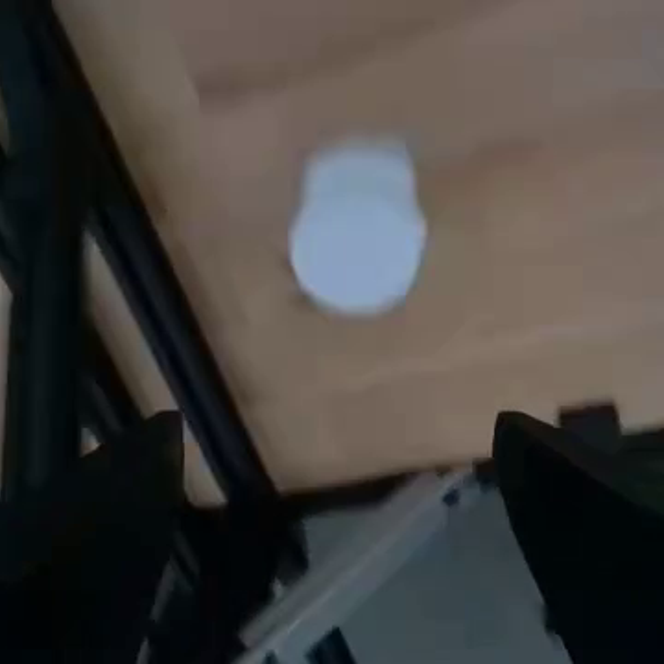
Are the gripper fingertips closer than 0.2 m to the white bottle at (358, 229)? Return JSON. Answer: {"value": true}
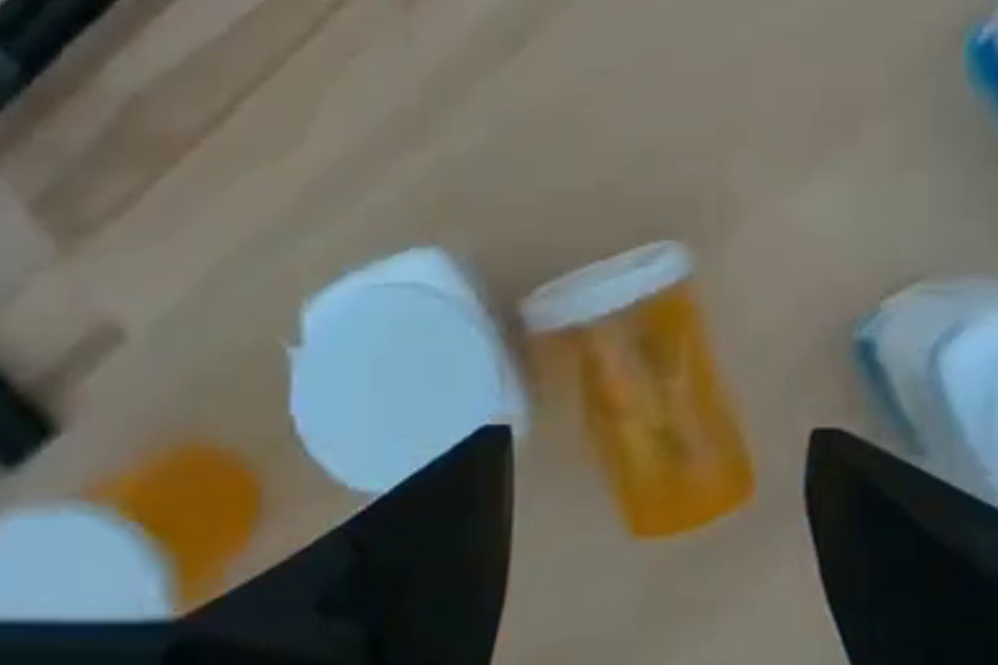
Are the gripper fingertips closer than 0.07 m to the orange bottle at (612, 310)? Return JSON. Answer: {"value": false}
